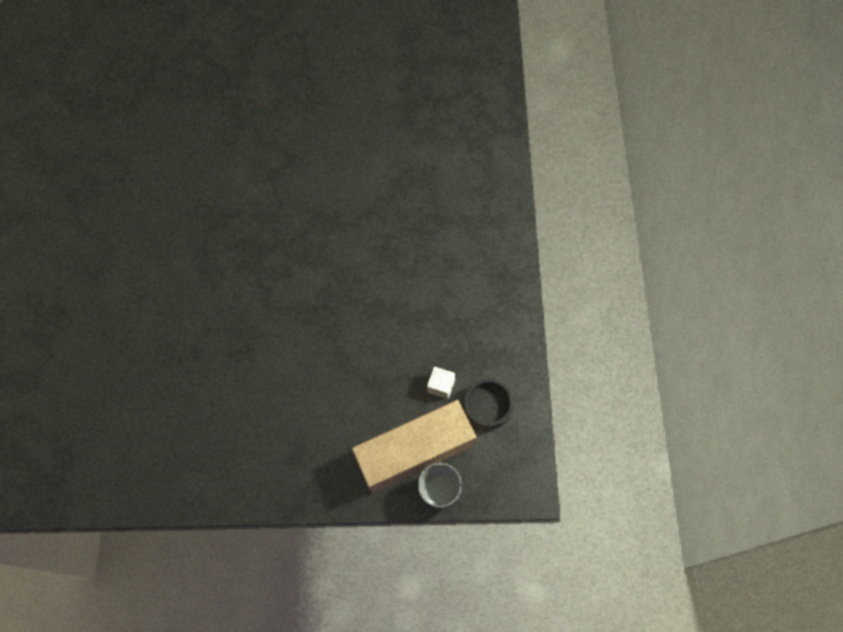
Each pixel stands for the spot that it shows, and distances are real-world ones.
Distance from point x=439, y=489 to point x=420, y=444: 2.8 inches
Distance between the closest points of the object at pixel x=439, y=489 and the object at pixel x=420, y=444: 0.3 inches
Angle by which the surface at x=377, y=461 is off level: 0 degrees
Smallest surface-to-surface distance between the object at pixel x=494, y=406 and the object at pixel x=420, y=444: 0.3 inches
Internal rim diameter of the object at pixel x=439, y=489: 2.1 inches
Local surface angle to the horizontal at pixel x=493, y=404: 0 degrees
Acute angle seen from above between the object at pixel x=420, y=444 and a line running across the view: 25 degrees
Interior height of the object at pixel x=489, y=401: 0.8 inches
